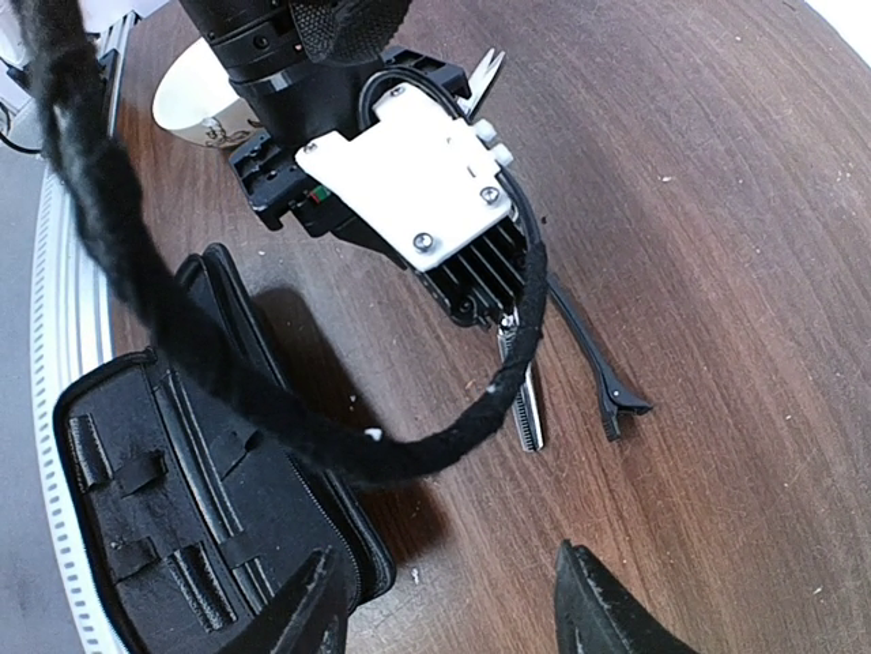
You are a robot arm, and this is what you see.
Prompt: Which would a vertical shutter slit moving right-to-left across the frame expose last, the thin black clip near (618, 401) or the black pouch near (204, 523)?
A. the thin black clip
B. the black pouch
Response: B

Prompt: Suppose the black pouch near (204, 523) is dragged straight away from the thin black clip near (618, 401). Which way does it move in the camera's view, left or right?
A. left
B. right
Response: A

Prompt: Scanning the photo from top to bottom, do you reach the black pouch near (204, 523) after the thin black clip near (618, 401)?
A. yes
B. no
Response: A

